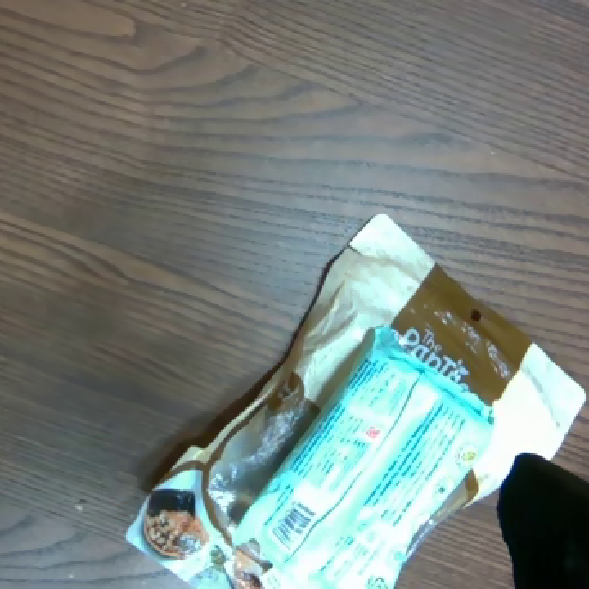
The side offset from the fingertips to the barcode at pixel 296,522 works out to 38mm to the right.
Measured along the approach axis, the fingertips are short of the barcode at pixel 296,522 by 110mm.
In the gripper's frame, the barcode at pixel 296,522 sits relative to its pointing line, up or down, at 138mm down.
